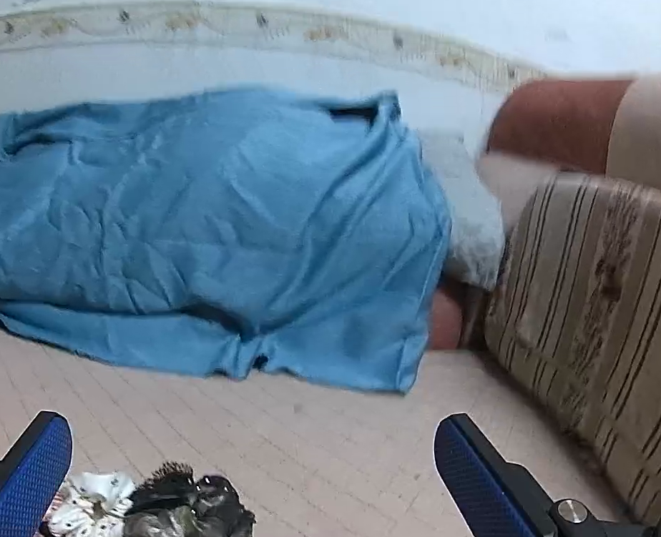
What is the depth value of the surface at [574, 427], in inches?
About 19.7 in

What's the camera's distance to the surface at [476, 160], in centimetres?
About 91.0 cm

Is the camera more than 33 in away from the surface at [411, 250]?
No

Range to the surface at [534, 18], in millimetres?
About 898 mm

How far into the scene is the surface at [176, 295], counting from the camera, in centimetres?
About 57.8 cm

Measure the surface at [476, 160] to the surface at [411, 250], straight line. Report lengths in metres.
About 0.395 m

